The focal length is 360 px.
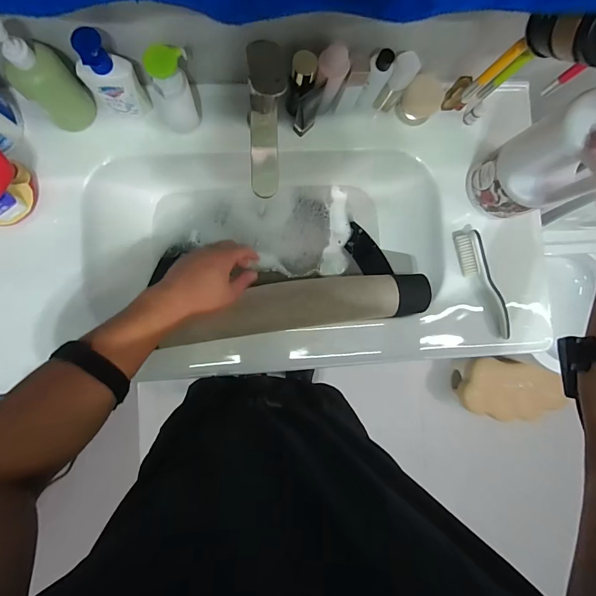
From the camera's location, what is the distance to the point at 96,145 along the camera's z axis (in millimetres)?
591

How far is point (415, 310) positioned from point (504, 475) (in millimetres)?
1131

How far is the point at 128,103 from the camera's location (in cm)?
55.4

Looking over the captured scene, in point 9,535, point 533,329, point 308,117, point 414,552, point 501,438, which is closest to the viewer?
point 9,535

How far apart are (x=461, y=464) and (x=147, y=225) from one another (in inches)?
57.63

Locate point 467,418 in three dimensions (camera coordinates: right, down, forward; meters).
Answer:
(0.659, 0.465, 1.465)

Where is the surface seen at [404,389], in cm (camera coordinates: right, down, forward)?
(45.6, 39.1, 161.1)

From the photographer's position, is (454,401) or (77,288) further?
(454,401)

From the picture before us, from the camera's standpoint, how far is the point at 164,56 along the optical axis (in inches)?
18.22

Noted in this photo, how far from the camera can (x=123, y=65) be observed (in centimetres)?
49.8

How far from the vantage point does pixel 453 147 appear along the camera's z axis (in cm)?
68.4

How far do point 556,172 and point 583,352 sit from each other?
32.2 centimetres

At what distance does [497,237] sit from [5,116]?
2.816 ft

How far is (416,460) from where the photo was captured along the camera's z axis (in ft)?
5.21

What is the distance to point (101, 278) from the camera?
2.002 ft

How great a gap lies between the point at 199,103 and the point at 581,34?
20.73 inches

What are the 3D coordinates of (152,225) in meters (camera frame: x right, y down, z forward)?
(-0.285, -0.142, 0.693)

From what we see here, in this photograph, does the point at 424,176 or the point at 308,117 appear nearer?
the point at 308,117

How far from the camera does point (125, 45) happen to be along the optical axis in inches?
20.12

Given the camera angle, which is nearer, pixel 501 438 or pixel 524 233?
pixel 524 233

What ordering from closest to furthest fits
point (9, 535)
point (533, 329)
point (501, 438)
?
point (9, 535), point (533, 329), point (501, 438)

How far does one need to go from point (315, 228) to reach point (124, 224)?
0.36 m

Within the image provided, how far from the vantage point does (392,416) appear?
64.26 inches
